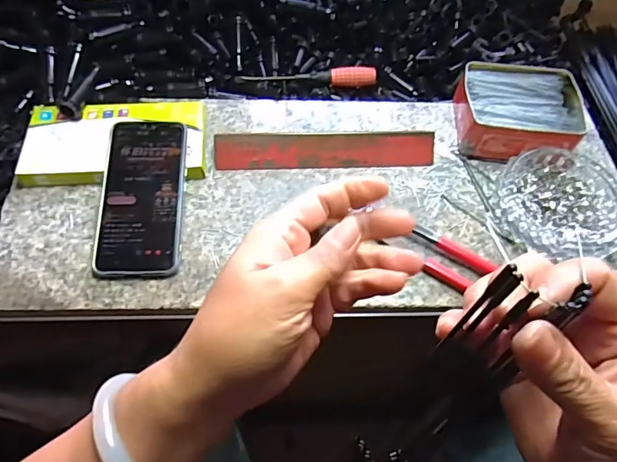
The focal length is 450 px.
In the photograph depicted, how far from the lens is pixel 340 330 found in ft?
3.103

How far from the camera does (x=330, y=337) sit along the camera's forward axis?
3.154ft

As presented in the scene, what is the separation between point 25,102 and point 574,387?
1.873ft

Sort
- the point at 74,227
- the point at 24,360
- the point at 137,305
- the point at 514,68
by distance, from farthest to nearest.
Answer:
the point at 24,360 → the point at 514,68 → the point at 74,227 → the point at 137,305

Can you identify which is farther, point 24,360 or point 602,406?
point 24,360

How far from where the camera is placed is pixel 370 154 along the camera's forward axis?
0.486m

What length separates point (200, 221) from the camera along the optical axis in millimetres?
443

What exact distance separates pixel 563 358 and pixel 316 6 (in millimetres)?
514

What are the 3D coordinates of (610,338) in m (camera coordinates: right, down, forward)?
(0.126, 0.045, 0.188)

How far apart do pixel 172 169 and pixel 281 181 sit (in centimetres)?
10.9

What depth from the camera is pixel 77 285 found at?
400 millimetres

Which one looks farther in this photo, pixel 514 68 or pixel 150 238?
pixel 514 68

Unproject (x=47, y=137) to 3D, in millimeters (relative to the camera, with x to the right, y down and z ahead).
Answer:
(-272, -97, 469)

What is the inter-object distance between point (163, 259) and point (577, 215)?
0.405 metres

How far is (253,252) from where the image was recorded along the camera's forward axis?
0.215m

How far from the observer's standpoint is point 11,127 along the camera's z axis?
19.29 inches

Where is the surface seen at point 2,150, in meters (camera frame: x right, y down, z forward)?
(-0.327, -0.086, 0.481)

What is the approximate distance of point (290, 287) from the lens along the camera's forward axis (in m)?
0.200

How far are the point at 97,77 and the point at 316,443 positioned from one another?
0.808 m

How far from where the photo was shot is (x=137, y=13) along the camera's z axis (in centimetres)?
52.6

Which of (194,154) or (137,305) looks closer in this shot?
(137,305)

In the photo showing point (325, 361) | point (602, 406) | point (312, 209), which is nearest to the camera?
point (602, 406)

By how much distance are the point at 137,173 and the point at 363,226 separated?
276mm
